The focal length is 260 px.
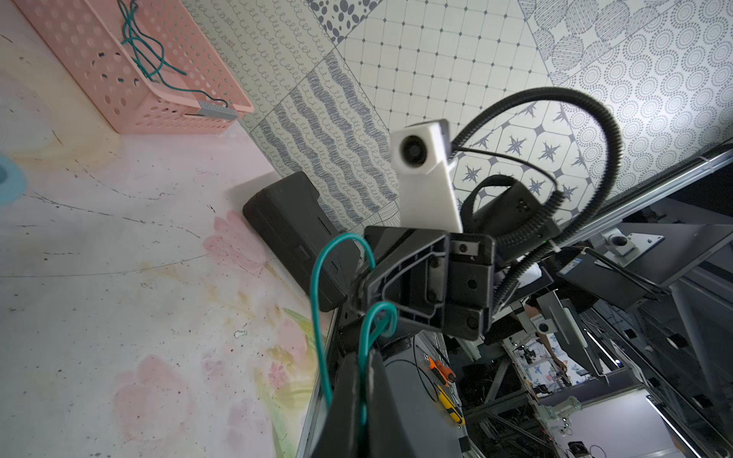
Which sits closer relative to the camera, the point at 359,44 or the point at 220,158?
the point at 220,158

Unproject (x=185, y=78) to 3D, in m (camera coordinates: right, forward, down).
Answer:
(-0.322, 0.470, -0.248)

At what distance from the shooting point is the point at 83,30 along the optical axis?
0.280 m

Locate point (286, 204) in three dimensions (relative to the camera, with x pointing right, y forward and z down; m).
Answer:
(-0.126, 0.436, -0.030)

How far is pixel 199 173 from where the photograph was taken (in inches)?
15.63

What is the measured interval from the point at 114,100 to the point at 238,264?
9.03 inches

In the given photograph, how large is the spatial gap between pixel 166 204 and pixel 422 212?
1.034 feet

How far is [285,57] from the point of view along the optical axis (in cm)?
59.3

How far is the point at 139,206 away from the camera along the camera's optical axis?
11.46 inches

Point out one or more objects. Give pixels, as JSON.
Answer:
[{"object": "cable", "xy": [315, 297]}]

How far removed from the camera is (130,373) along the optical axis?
0.706 feet

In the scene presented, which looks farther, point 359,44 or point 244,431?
point 359,44

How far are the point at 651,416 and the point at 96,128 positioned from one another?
3849mm

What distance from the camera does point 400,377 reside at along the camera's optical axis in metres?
0.581

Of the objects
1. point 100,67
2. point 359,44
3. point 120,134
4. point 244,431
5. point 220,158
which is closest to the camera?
point 244,431

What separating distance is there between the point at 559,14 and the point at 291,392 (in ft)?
2.586

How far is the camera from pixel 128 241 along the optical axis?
26.4cm

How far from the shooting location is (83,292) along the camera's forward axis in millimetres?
215
